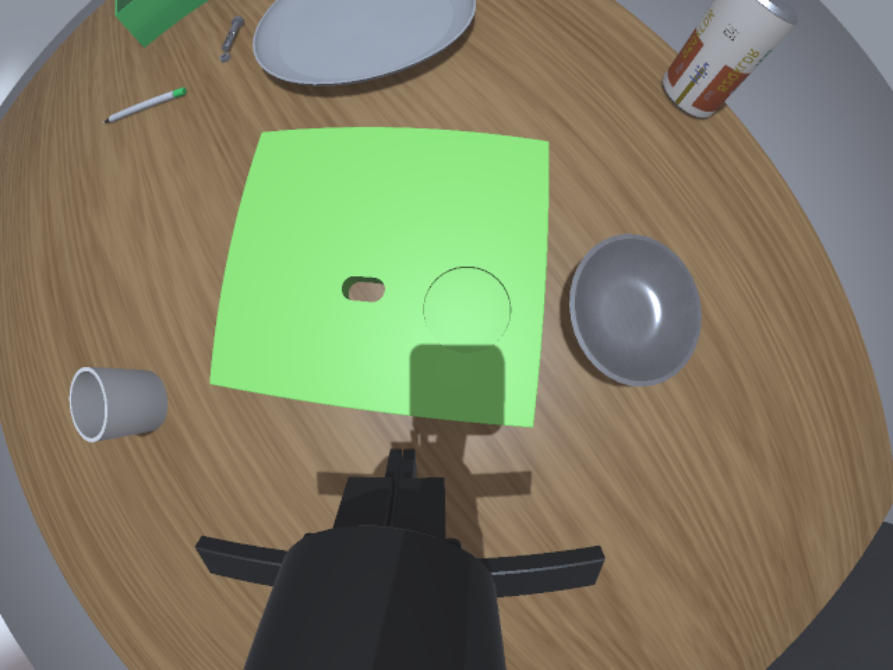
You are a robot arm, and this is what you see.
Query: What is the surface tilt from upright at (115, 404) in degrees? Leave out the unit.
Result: 0
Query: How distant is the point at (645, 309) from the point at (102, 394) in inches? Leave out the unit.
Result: 14.8
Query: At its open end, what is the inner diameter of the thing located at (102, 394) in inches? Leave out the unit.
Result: 1.7
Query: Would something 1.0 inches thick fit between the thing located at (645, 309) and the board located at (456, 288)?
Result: No.
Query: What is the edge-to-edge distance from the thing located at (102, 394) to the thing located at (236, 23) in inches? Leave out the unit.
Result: 11.7
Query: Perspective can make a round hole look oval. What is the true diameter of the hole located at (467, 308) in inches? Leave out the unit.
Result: 1.9
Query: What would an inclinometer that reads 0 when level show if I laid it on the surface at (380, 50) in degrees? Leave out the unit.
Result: 0
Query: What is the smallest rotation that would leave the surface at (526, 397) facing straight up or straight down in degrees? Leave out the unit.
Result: 0
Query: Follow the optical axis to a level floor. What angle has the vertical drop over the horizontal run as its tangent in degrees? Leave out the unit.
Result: 85
